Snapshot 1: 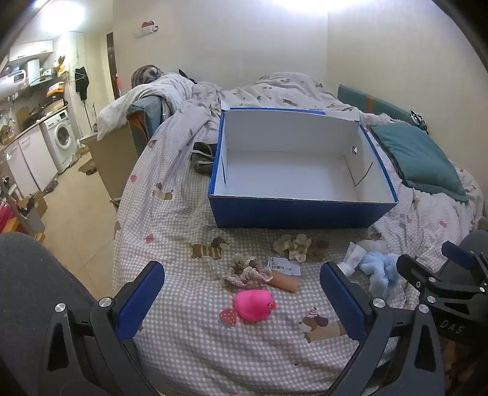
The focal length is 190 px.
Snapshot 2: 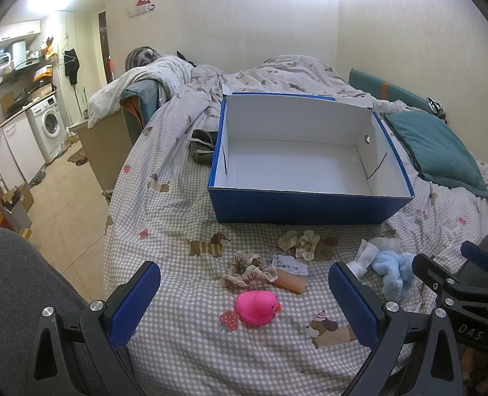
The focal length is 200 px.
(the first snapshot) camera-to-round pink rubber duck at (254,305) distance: 199 millimetres.
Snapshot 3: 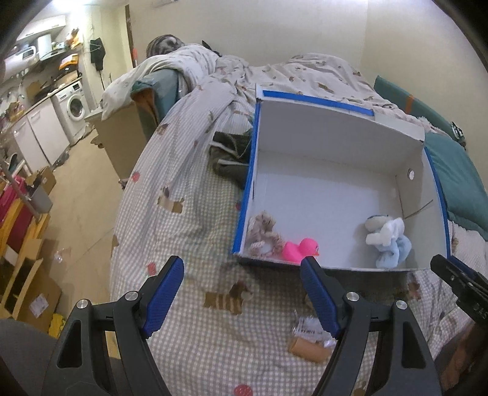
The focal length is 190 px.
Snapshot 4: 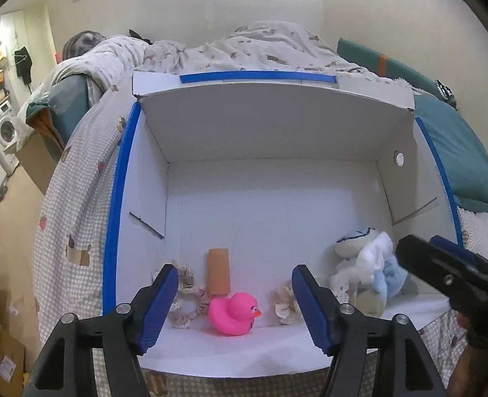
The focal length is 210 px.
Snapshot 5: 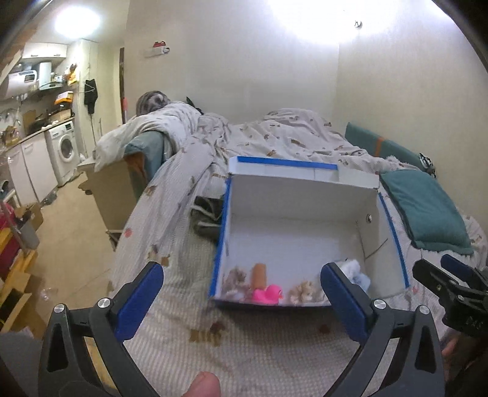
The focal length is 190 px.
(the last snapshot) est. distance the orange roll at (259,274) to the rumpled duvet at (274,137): 1002 millimetres.
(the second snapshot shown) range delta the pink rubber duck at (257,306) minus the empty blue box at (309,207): -93 millimetres.
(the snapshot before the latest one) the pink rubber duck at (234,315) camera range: 169 millimetres.
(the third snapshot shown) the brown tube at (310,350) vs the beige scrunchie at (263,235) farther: The beige scrunchie.
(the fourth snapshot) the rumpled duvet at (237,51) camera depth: 855 millimetres.
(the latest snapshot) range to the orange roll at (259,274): 343 millimetres.
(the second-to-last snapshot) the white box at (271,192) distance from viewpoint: 264 millimetres.
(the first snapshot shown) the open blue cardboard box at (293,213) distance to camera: 296 millimetres.
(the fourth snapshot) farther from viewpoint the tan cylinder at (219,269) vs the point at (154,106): The tan cylinder at (219,269).
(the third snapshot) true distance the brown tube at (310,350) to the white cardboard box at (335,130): 329 millimetres.
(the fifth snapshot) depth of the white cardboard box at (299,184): 355 millimetres.
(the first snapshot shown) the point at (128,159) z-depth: 757 millimetres.
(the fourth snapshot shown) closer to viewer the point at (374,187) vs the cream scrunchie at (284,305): The cream scrunchie at (284,305).
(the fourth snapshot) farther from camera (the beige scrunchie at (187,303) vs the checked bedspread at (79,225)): The checked bedspread.
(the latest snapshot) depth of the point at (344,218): 420 millimetres.
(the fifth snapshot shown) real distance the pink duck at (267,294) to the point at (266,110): 1667 millimetres.
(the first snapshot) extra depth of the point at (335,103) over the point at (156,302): 840 millimetres.
